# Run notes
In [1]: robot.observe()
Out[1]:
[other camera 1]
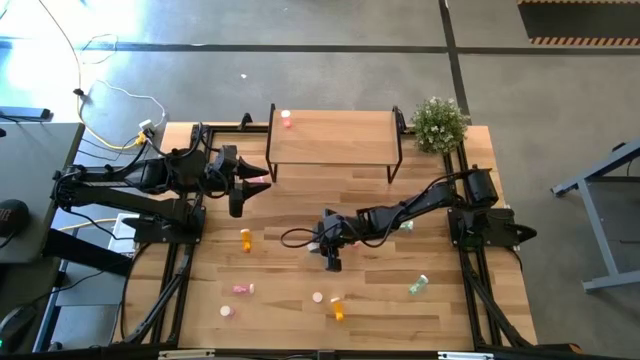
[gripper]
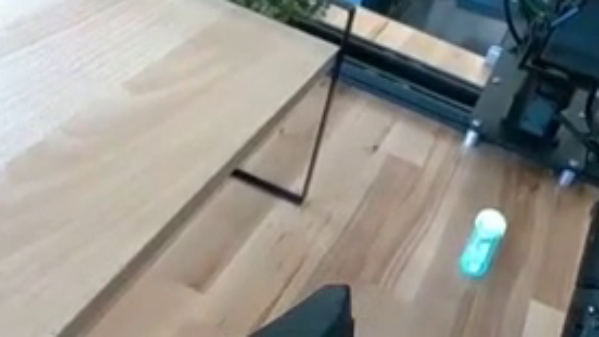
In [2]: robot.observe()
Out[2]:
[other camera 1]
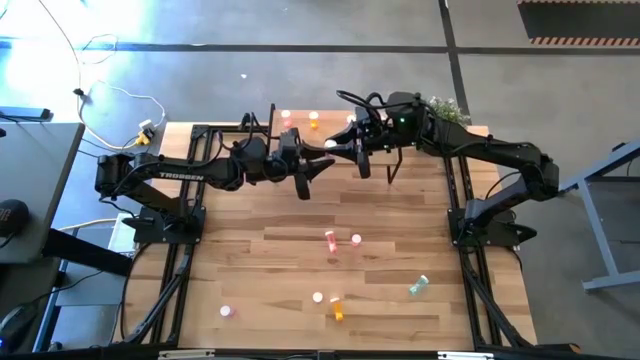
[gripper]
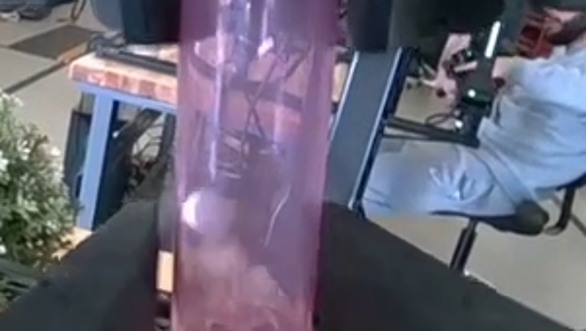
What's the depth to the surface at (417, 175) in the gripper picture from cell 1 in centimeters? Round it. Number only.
65

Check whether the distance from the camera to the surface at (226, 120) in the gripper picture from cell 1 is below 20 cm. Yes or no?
No.

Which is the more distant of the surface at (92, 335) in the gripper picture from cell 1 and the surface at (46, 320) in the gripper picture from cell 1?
surface at (92, 335) in the gripper picture from cell 1

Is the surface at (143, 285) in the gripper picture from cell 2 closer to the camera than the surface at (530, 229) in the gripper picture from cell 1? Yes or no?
Yes.

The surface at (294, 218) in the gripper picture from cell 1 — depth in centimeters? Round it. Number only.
58

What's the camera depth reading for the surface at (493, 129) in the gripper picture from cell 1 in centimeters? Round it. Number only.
70

